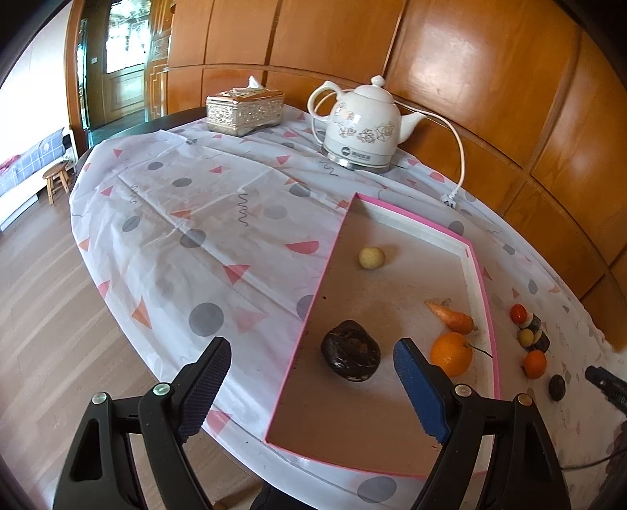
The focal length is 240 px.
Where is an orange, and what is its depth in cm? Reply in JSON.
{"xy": [451, 353], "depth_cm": 17.1}
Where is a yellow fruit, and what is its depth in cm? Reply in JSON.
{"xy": [371, 257], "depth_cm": 24.1}
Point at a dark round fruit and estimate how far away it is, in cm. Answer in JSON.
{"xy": [351, 353], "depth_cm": 15.7}
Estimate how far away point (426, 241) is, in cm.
31.4
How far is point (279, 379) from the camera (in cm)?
16.9
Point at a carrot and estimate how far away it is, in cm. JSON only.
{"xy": [460, 323], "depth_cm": 21.1}
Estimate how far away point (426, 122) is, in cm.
42.4
